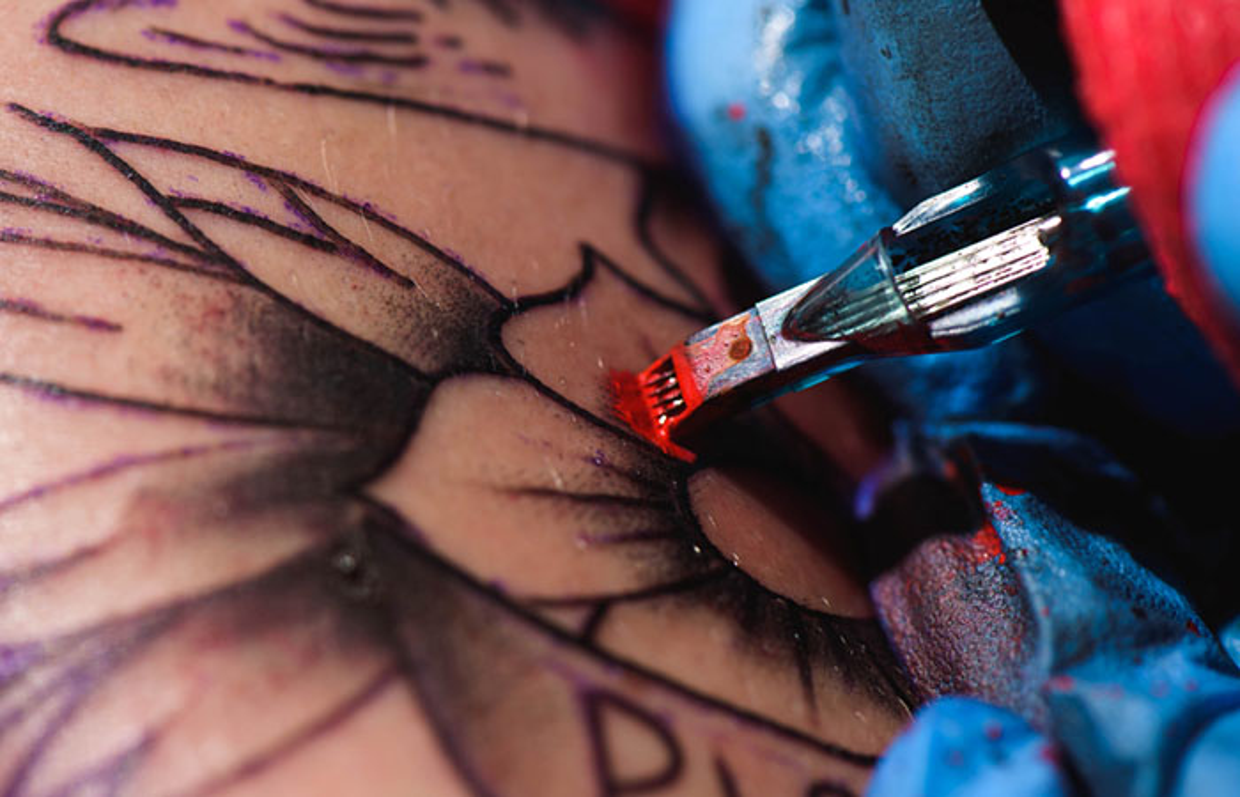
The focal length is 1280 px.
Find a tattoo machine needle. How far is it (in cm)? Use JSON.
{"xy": [911, 291], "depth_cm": 7.7}
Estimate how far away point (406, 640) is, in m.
0.066
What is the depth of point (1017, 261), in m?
0.075
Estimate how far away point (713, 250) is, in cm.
10.1
